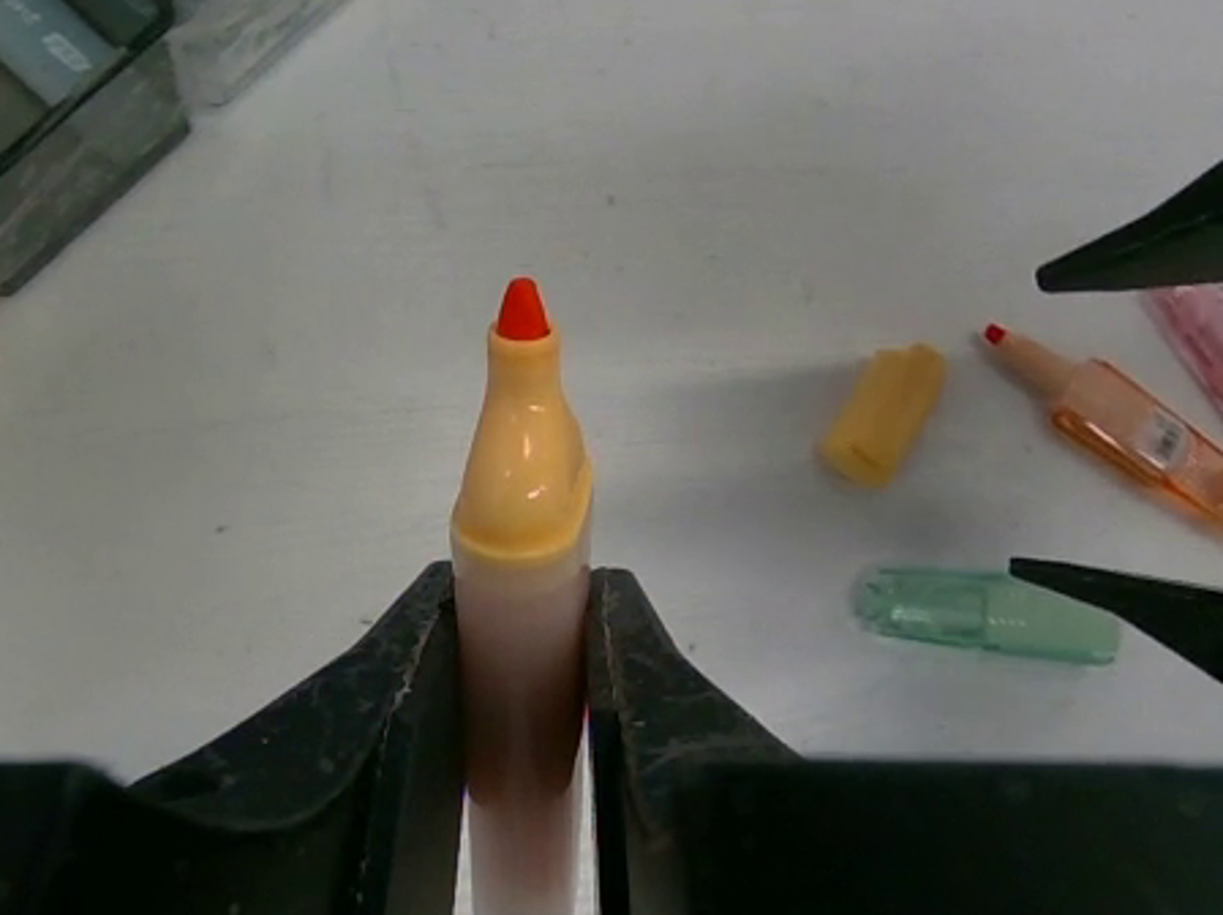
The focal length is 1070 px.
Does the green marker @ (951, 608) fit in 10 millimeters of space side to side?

no

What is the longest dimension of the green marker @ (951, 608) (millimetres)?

86 millimeters

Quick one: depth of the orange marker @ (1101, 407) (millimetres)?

343 millimeters

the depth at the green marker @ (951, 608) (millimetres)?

325 millimeters

